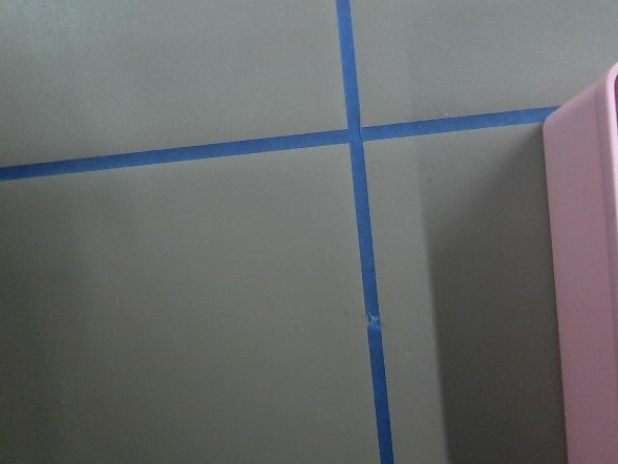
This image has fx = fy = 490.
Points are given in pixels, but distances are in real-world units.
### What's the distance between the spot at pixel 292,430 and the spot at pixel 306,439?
1.3 centimetres

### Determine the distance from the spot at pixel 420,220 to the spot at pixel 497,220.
5.5 centimetres

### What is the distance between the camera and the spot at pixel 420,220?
35.1 centimetres

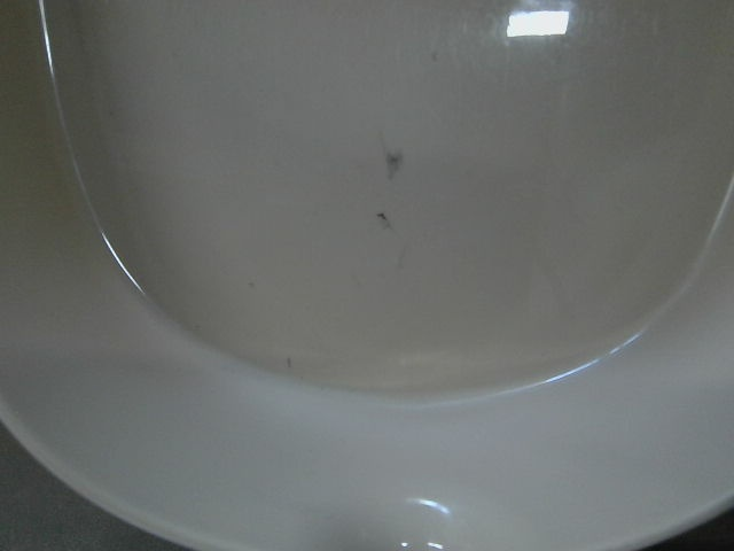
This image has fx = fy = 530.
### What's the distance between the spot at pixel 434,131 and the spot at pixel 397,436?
8.0 centimetres

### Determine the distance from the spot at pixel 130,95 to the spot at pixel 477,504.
13.0 centimetres

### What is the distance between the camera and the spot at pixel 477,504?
12.1 centimetres

